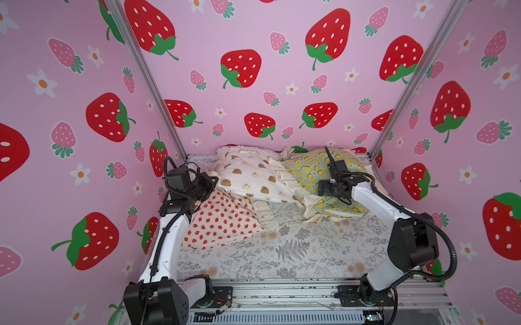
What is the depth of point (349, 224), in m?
0.95
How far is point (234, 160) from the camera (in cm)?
95.7
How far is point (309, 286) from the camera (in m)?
0.79
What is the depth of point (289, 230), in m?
0.93
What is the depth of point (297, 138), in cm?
120.2
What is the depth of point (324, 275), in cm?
80.9
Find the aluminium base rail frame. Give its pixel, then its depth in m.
(319, 296), 0.769 m
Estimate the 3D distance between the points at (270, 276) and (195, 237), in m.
0.36
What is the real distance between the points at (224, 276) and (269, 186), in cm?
41.7
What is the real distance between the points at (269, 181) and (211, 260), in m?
0.42
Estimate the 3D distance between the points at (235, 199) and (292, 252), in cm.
35.3
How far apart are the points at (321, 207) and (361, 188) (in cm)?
29.3
